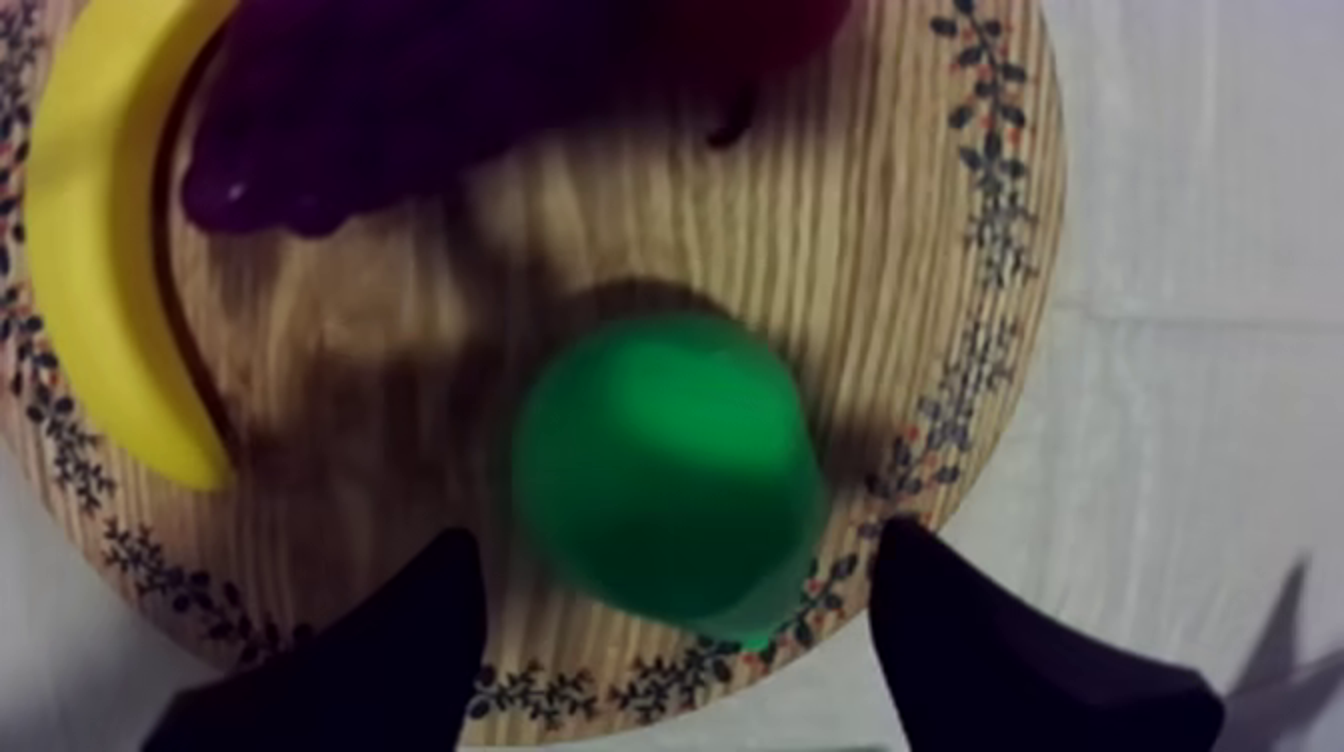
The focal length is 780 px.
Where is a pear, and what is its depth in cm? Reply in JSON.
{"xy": [665, 465], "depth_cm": 14.3}
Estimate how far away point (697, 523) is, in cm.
14.4
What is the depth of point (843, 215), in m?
0.197
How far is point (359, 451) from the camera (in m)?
0.199
